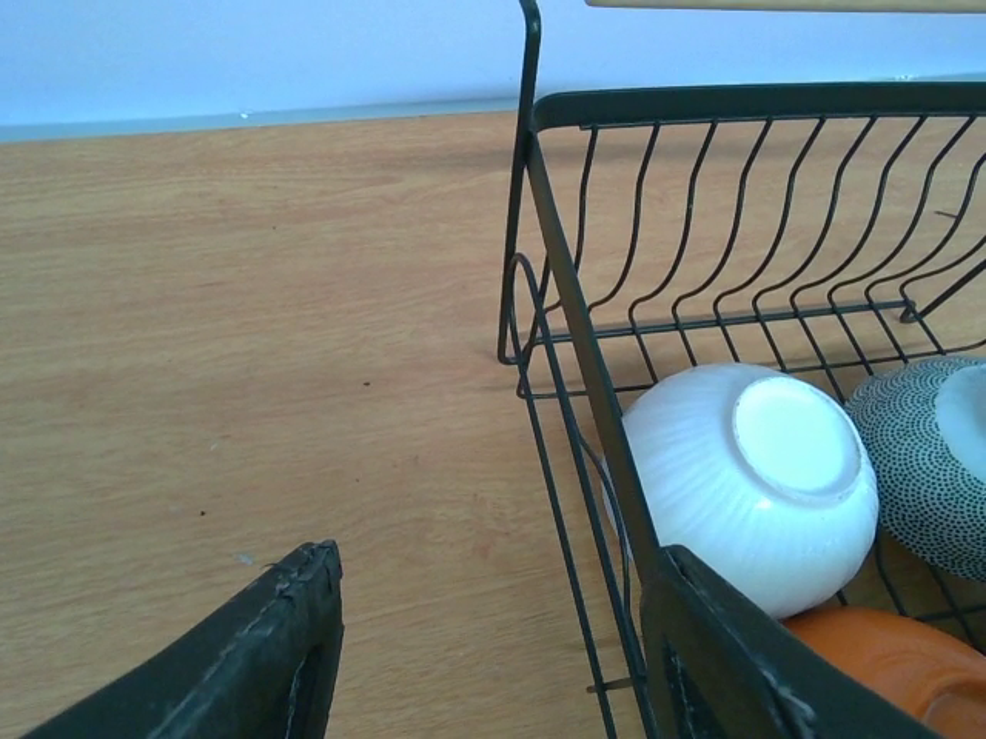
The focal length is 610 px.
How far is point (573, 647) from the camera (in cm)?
27.0
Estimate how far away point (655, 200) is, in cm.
43.3
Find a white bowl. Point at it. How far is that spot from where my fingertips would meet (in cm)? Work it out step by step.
Where the fingertips would meet: pixel (492, 578), depth ≈ 9.5 cm
White bowl: pixel (758, 478), depth ≈ 22.9 cm
Forward = object depth - fingertip depth = 22.9 - 9.5 = 13.4 cm
Right of the fingertips ≈ 10.3 cm
Down from the fingertips ≈ 0.9 cm
Distance = sqrt(forward^2 + right^2 + down^2) = sqrt(13.4^2 + 10.3^2 + 0.9^2) = 16.9 cm
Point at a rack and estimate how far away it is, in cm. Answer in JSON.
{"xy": [798, 227], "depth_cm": 43.4}
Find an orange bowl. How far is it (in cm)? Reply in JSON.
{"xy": [929, 673], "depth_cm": 20.8}
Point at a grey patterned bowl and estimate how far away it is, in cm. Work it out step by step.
Pixel: (918, 414)
Edge pixels: (915, 362), (915, 553)
Apparent span = 553 - 362 = 191 px
Real span ≈ 9.2 cm
Distance from the camera = focal length * real span / apparent span = 610 * 9.2 / 191 = 29.4 cm
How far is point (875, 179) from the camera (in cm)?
47.3
